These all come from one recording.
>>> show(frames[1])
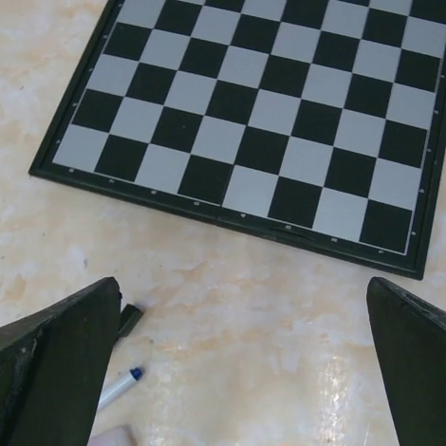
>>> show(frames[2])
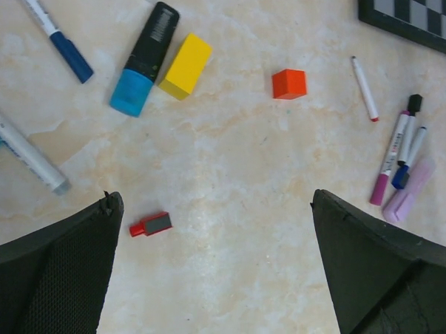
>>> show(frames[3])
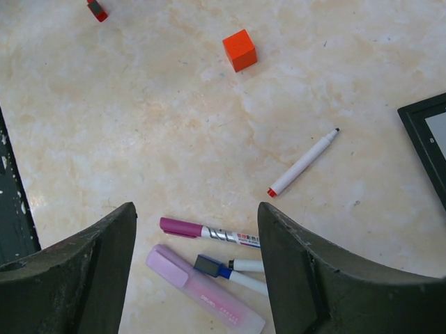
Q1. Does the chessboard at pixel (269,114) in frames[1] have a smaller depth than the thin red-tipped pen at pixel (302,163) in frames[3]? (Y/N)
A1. N

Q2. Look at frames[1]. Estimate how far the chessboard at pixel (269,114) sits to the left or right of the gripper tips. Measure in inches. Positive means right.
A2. +0.7

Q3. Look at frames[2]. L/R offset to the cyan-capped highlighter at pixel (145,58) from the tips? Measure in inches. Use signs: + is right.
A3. -2.4

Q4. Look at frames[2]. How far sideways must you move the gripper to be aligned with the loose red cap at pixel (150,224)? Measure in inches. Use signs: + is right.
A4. -2.2

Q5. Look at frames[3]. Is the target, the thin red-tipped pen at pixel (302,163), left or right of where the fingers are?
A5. right

